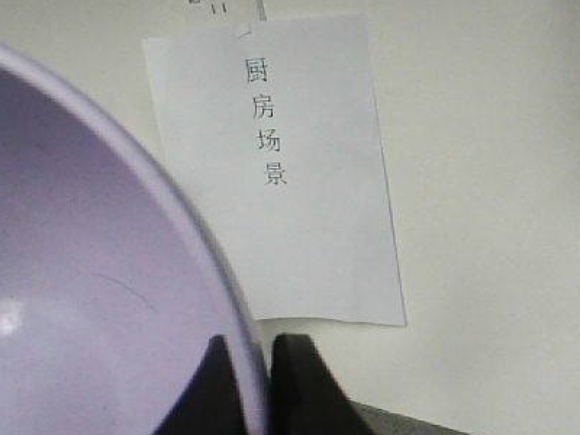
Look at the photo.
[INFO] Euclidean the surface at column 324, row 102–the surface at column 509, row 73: 6.4 in.
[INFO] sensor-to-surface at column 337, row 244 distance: 27.2 in.
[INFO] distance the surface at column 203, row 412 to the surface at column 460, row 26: 19.6 in.
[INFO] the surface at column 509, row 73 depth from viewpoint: 21.0 in.
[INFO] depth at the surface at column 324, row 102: 24.9 in.
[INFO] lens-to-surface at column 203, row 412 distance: 3.5 in.
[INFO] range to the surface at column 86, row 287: 5.8 in.
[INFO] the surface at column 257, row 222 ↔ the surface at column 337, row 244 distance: 3.3 in.
